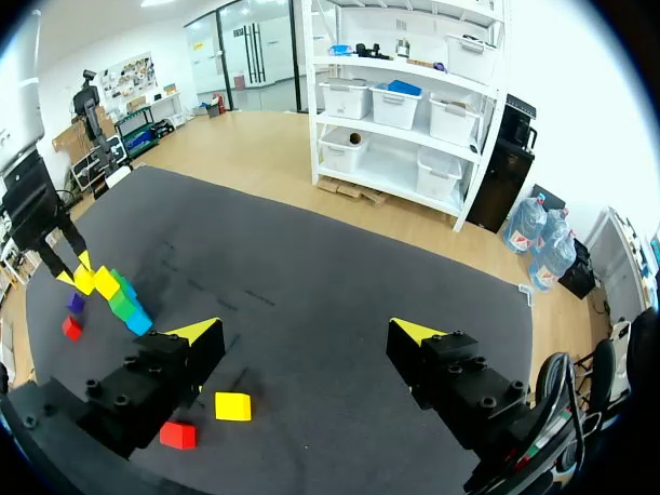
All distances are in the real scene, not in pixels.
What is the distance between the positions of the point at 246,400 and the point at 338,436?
0.339 ft

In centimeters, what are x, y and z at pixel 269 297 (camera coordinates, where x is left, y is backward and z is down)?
(7.9, -28.8, 6.7)

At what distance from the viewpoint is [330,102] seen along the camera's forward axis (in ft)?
3.984

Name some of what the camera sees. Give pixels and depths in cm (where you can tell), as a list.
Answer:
- loose yellow cube [232, 407]: 16.8 cm
- red cube [177, 433]

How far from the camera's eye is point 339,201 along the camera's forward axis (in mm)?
1625

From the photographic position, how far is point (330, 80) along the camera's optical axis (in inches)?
46.74

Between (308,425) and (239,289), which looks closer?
(308,425)

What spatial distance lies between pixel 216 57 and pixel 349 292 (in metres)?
4.735

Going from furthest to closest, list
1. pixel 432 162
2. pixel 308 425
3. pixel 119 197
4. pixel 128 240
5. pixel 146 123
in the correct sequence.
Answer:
pixel 146 123 → pixel 432 162 → pixel 119 197 → pixel 128 240 → pixel 308 425

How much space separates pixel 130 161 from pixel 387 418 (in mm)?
4073

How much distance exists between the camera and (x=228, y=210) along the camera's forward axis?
40.4 centimetres

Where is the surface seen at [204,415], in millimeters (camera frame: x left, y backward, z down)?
(136, -176, 193)

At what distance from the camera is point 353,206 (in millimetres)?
1582

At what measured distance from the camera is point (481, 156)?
1.025 meters

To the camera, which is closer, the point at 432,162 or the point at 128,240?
the point at 128,240

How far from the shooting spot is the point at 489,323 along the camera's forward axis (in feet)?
0.852

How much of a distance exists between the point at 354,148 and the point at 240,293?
1328 mm

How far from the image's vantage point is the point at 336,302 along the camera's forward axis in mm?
288
